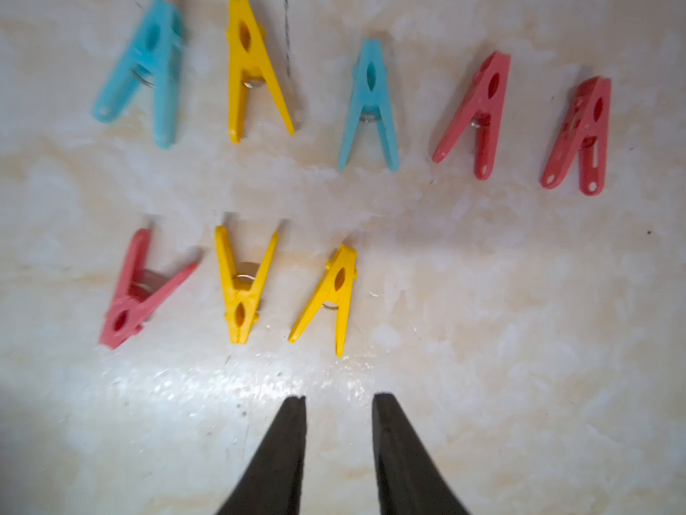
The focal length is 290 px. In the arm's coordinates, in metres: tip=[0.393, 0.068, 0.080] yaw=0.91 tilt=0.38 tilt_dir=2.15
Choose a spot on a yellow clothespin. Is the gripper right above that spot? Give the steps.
Yellow clothespin: pixel (251, 67)
Where the gripper would land: (320, 335)
Error right in the picture ≈ -0.032 m
Error up in the picture ≈ 0.124 m
Picture right, in the arm's axes = (cos(yaw), sin(yaw)) = (cos(0.91), sin(0.91)) = (0.614, 0.790)
Picture up, in the arm's axes = (-sin(yaw), cos(yaw)) = (-0.790, 0.614)
Move = error right × picture right + error up × picture up = -0.032 × (0.614, 0.790) + 0.124 × (-0.790, 0.614) = (-0.118, 0.051) m
Target = tip + move = (0.393, 0.068) + (-0.118, 0.051) = (0.275, 0.119) m
Length of the move = √((-0.118)² + 0.051²) = 0.129 m
Lined up (within 0.02 m)? 0.129 ≥ 0.02, so no
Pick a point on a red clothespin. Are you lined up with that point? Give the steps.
Red clothespin: pixel (482, 105)
Where the gripper would land: (320, 335)
Error right in the picture ≈ 0.080 m
Error up in the picture ≈ 0.114 m
Picture right, in the arm's axes = (cos(yaw), sin(yaw)) = (cos(0.91), sin(0.91)) = (0.614, 0.790)
Picture up, in the arm's axes = (-sin(yaw), cos(yaw)) = (-0.790, 0.614)
Move = error right × picture right + error up × picture up = 0.080 × (0.614, 0.790) + 0.114 × (-0.790, 0.614) = (-0.041, 0.133) m
Target = tip + move = (0.393, 0.068) + (-0.041, 0.133) = (0.352, 0.201) m
Length of the move = √((-0.041)² + 0.133²) = 0.139 m
Lined up (within 0.02 m)? 0.139 ≥ 0.02, so no
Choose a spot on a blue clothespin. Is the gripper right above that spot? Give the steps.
Blue clothespin: pixel (149, 62)
Where the gripper would land: (320, 335)
Error right in the picture ≈ -0.076 m
Error up in the picture ≈ 0.124 m
Picture right, in the arm's axes = (cos(yaw), sin(yaw)) = (cos(0.91), sin(0.91)) = (0.614, 0.790)
Picture up, in the arm's axes = (-sin(yaw), cos(yaw)) = (-0.790, 0.614)
Move = error right × picture right + error up × picture up = -0.076 × (0.614, 0.790) + 0.124 × (-0.790, 0.614) = (-0.145, 0.016) m
Target = tip + move = (0.393, 0.068) + (-0.145, 0.016) = (0.248, 0.084) m
Length of the move = √((-0.145)² + 0.016²) = 0.146 m
Lined up (within 0.02 m)? 0.146 ≥ 0.02, so no
